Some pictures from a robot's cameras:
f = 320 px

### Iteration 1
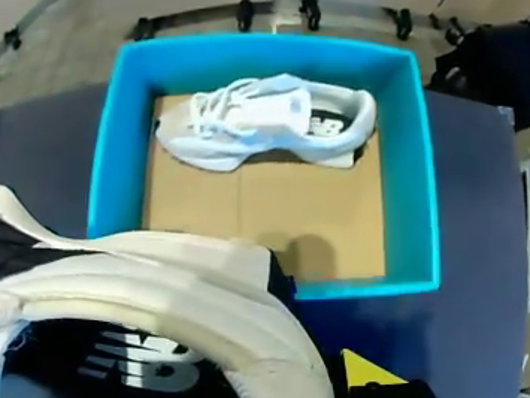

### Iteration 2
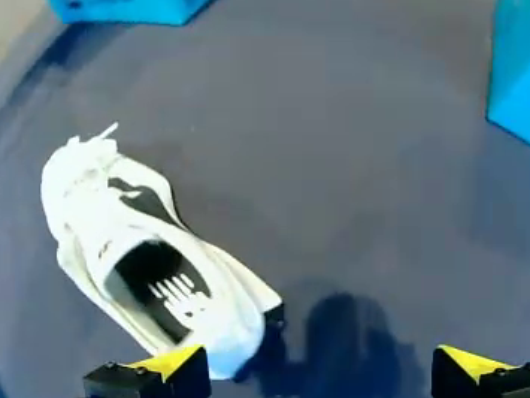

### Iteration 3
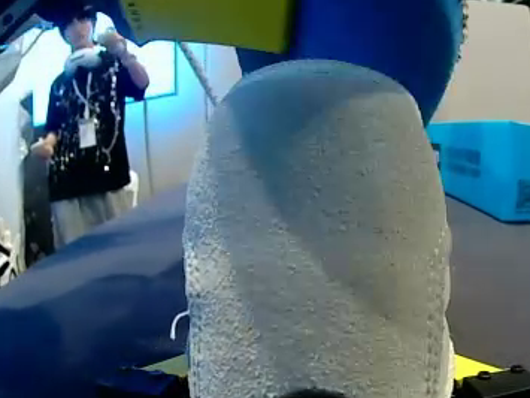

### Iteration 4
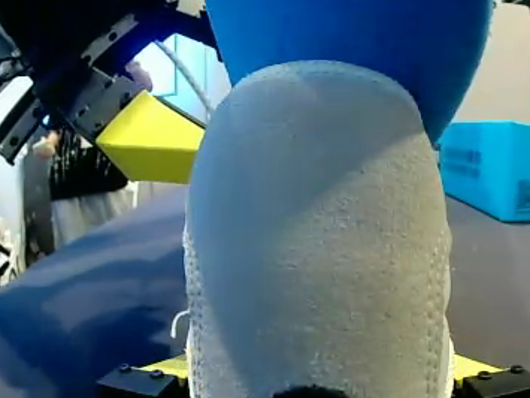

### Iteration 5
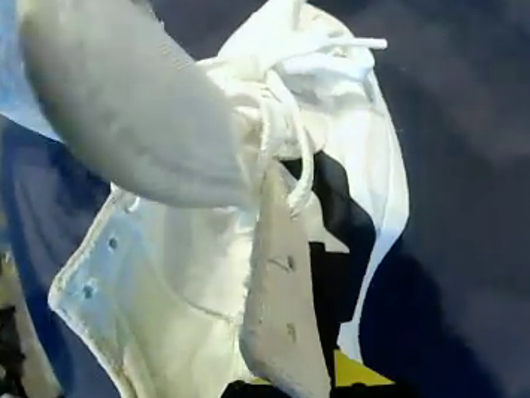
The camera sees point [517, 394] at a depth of 15 cm.
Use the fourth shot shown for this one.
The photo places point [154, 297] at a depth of 24 cm.
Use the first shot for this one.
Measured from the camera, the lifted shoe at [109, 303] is 8 cm away.
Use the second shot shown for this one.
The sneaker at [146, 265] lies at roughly 23 cm from the camera.
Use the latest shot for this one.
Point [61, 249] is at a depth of 33 cm.
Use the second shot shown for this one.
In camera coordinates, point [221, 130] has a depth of 31 cm.
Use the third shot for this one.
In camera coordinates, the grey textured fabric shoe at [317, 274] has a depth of 6 cm.
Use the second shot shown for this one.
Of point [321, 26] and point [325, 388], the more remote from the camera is point [321, 26].
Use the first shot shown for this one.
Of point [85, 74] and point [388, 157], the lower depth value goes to point [388, 157].
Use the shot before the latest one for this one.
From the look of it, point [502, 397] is 5 cm from the camera.
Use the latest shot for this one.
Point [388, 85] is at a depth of 24 cm.
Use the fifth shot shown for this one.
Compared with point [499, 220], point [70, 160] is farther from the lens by 17 cm.
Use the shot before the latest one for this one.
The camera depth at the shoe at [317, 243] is 6 cm.
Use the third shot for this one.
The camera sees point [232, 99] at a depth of 8 cm.
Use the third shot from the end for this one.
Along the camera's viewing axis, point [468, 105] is 162 cm out.
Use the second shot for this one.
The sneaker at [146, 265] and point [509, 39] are 44 cm apart.
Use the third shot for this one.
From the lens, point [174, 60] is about 171 cm away.
